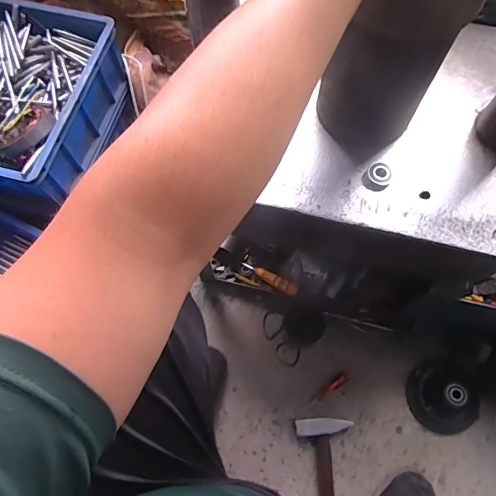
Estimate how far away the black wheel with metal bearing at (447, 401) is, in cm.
84.3
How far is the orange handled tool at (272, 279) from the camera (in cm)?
93.1
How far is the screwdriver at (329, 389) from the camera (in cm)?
86.4
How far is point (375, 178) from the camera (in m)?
0.536
